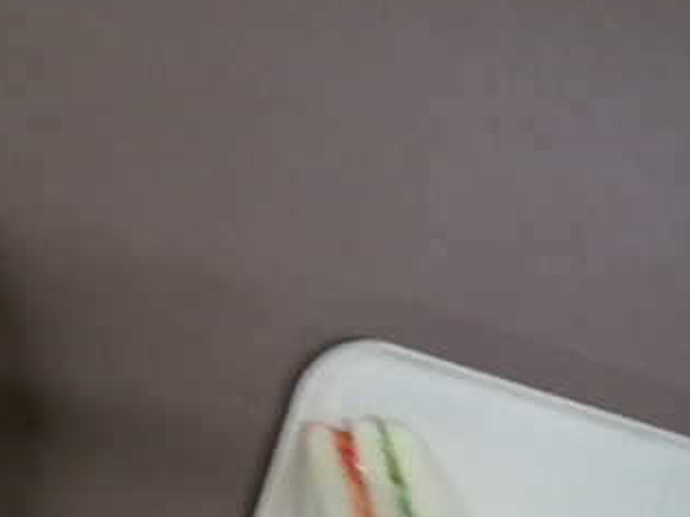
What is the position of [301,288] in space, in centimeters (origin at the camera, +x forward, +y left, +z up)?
(38.1, 2.0, -1.4)

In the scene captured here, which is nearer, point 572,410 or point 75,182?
point 75,182

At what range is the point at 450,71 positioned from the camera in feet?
1.24

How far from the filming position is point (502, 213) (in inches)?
15.21

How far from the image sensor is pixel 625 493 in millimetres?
401

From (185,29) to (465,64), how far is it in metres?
0.12

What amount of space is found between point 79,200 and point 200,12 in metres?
0.09

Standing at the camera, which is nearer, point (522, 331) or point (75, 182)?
point (75, 182)

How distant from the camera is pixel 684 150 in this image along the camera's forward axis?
391 mm

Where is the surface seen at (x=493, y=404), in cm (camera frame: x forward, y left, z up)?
(39.1, -6.9, -6.8)

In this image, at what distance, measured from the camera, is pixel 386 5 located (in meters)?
0.37

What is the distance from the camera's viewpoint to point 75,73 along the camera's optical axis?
364mm

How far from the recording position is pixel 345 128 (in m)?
0.38

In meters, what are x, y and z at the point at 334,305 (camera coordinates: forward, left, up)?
(0.383, 0.005, -0.022)

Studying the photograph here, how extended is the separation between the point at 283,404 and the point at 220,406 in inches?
1.14

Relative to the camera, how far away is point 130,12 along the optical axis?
0.36 metres

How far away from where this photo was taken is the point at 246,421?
0.38m

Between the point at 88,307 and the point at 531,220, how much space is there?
201 millimetres

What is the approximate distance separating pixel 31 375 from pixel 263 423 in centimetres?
10.6

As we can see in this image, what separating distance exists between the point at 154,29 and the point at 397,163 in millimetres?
117
